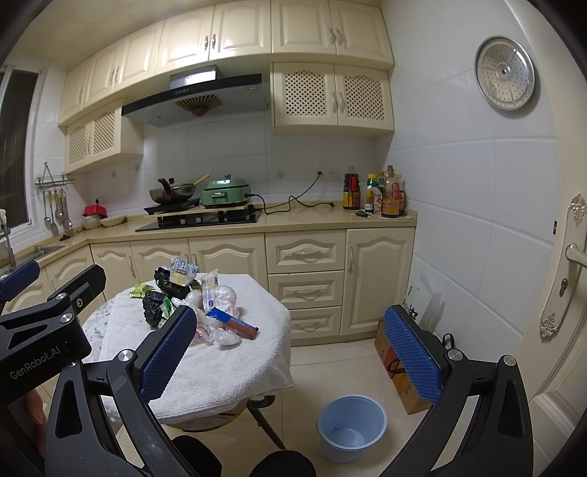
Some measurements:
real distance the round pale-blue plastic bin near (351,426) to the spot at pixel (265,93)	168.6 centimeters
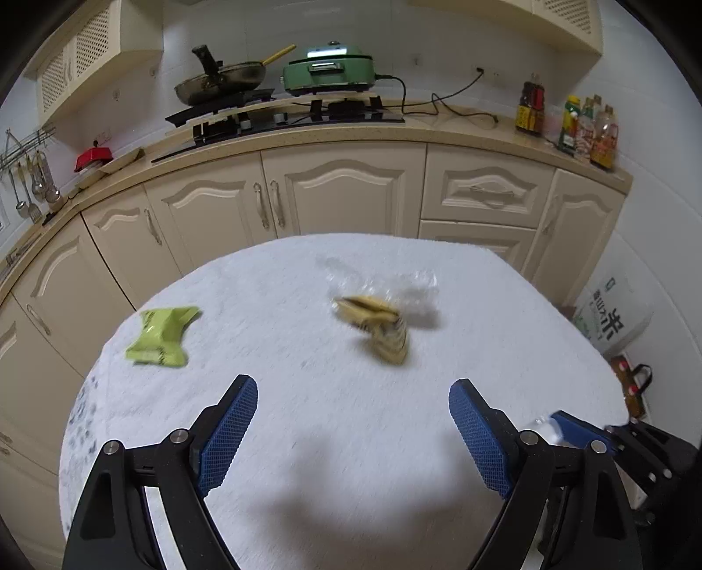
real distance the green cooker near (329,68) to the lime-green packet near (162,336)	65.8 centimeters
